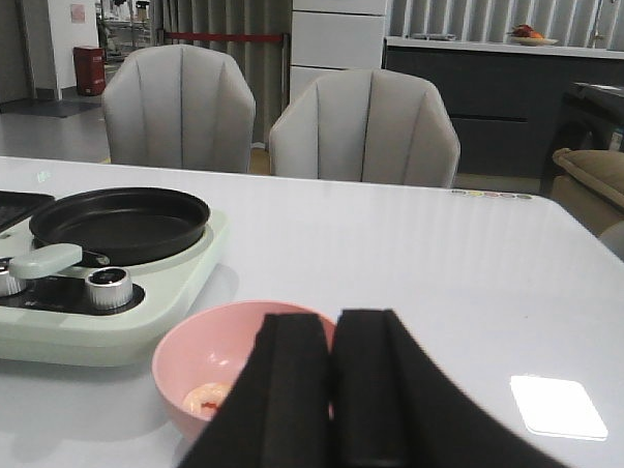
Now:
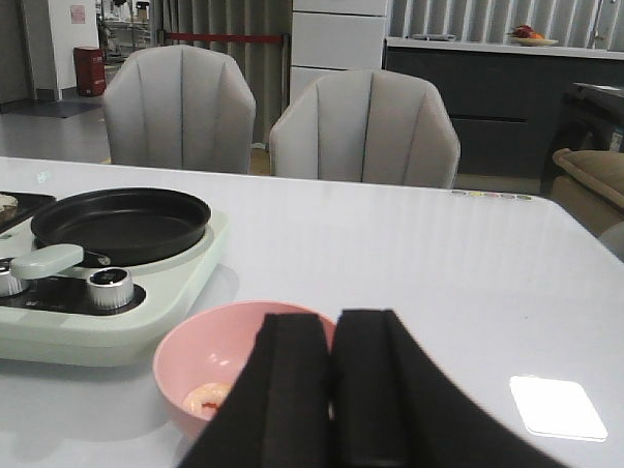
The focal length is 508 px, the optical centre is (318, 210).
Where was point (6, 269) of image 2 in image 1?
[5, 269]
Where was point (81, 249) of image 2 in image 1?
[80, 248]
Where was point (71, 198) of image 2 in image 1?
[71, 197]
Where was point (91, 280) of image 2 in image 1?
[90, 279]
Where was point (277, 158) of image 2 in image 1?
[277, 158]
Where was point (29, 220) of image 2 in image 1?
[28, 219]
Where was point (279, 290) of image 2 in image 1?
[279, 290]
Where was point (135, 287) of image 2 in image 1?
[134, 286]
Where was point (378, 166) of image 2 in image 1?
[378, 165]
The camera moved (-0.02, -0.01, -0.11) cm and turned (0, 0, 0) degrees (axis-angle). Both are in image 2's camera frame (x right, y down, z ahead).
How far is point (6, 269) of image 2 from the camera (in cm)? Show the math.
Same point in image 1: (5, 269)
Lens distortion: small
Corrected for the turn = (5, 269) rotated by (0, 0, 0) degrees = (5, 269)
Shift in x = 5 - 6 = -1 px, too small to triangulate
Depth ~ 38.6 cm
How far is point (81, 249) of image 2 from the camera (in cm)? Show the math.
Same point in image 1: (80, 248)
Lens distortion: small
Corrected for the turn = (80, 248) rotated by (0, 0, 0) degrees = (80, 248)
Shift in x = 80 - 81 = -1 px, too small to triangulate
Depth ~ 40.0 cm
